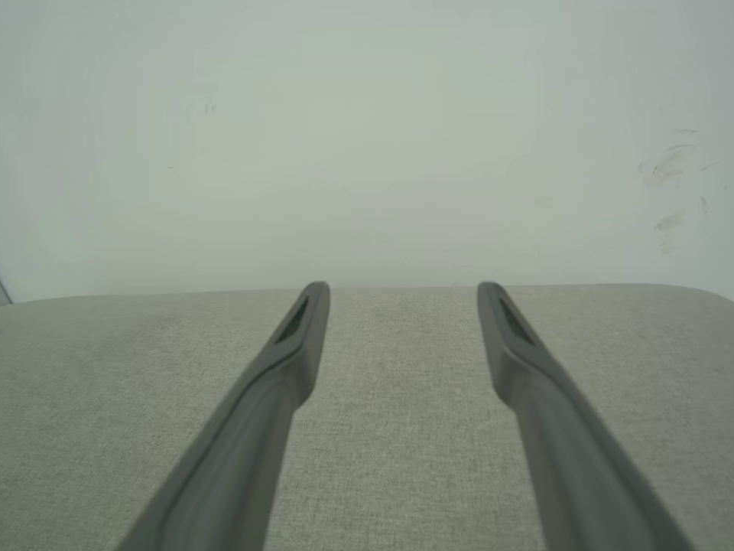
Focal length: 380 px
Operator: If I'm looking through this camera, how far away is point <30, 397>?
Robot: The camera is 35.5cm from point <30, 397>.
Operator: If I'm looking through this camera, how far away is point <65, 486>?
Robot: The camera is 26.3cm from point <65, 486>.
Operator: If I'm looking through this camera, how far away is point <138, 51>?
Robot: The camera is 62.5cm from point <138, 51>.
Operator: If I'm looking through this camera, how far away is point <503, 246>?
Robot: The camera is 63.7cm from point <503, 246>.
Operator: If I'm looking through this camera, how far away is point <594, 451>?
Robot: The camera is 5.8cm from point <594, 451>.
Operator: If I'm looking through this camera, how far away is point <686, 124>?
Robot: The camera is 50.8cm from point <686, 124>.
